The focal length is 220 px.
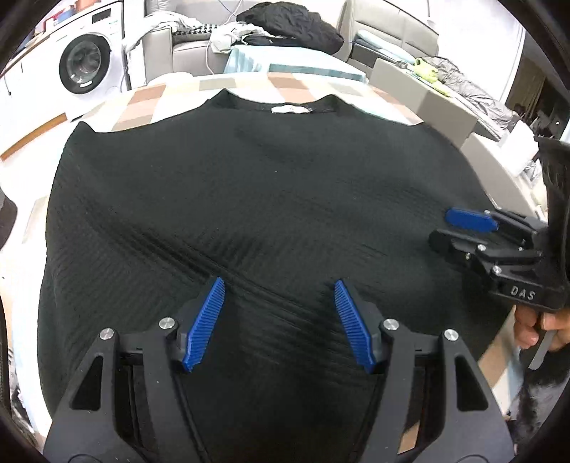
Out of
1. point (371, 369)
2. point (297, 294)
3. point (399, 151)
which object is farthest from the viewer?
point (399, 151)

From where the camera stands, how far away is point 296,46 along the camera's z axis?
1.257 m

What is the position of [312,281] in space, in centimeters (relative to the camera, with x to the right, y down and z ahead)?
(2.3, 3.7, 14.0)

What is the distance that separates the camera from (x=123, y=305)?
10.8cm

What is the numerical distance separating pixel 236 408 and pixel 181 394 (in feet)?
0.212

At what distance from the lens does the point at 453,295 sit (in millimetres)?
142

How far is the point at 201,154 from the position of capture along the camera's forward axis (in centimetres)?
20.5

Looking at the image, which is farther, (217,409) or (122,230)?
(122,230)

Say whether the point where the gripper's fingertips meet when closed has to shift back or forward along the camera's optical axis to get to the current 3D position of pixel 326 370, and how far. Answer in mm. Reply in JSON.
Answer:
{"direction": "back", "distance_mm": 24}

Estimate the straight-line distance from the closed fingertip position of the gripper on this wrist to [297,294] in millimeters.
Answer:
15

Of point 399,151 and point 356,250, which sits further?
point 399,151

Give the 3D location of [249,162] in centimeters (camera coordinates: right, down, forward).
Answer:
(-2.7, -6.0, 20.6)

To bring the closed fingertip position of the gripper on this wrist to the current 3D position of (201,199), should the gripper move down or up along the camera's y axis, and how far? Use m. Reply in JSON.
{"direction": "up", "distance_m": 0.055}

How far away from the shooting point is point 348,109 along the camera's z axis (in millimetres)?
326

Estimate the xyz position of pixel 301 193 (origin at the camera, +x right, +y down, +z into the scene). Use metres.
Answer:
(0.021, -0.028, 0.190)

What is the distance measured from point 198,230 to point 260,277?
5.6 centimetres

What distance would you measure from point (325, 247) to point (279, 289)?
0.049 meters

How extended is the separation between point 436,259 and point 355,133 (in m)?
0.201

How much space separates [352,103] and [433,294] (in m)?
0.368

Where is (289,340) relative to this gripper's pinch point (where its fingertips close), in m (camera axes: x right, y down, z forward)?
(0.007, 0.031, -0.016)

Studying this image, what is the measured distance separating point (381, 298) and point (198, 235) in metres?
0.137

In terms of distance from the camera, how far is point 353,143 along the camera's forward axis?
0.261 m

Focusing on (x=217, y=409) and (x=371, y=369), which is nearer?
(x=371, y=369)

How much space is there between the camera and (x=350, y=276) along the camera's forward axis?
0.480 feet

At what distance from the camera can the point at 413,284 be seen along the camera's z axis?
0.147 m

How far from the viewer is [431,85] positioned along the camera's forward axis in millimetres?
642

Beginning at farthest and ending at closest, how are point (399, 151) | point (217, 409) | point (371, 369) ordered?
point (399, 151), point (217, 409), point (371, 369)
